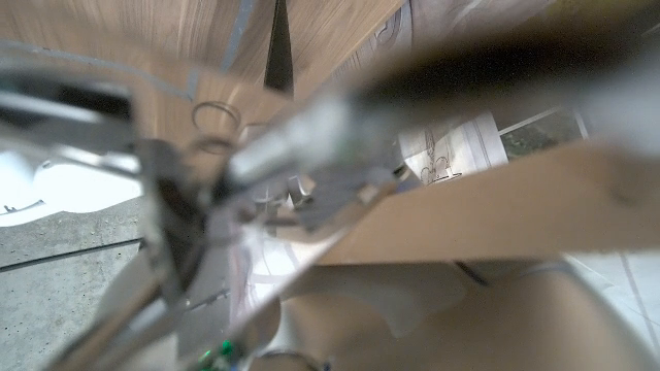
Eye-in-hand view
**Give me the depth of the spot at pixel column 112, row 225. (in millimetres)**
582

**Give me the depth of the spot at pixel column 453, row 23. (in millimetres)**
386

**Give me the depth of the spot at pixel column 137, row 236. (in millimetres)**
601

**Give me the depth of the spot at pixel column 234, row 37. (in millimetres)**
448

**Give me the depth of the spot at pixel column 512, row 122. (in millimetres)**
311

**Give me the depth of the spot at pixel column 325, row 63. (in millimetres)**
568

